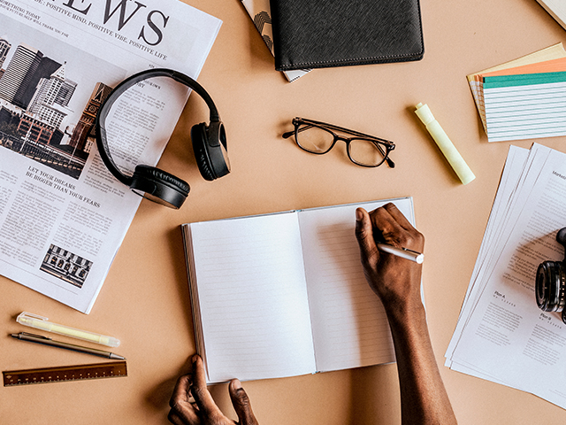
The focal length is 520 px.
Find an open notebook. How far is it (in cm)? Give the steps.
Position in the image: (284, 293)
Edge pixels: (190, 291), (378, 298)
Span in pixels = √((378 - 190)² + (298 - 291)²) = 188 px
True span ≈ 23.0 cm
Depth = focal length · true span / span in pixels = 520 · 23.0 / 188 = 63.6 cm
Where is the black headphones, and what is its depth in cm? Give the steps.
Position in the image: (199, 137)
Edge pixels: (102, 105), (220, 176)
Span in pixels = √((220 - 102)² + (176 - 105)²) = 138 px
True span ≈ 15.5 cm
Depth = focal length · true span / span in pixels = 520 · 15.5 / 138 = 58.4 cm
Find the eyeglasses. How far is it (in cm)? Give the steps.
Position in the image: (329, 138)
Edge pixels: (284, 133), (394, 163)
Span in pixels = √((394 - 284)² + (163 - 133)²) = 114 px
True span ≈ 14.3 cm
Depth = focal length · true span / span in pixels = 520 · 14.3 / 114 = 65.2 cm
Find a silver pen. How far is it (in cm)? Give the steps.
Position in the image: (65, 345)
Edge pixels: (11, 334), (125, 359)
Span in pixels = √((125 - 11)² + (359 - 334)²) = 117 px
True span ≈ 14.3 cm
Depth = focal length · true span / span in pixels = 520 · 14.3 / 117 = 63.6 cm
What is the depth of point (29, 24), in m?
0.622
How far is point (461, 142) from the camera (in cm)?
65.8
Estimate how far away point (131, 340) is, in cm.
64.3
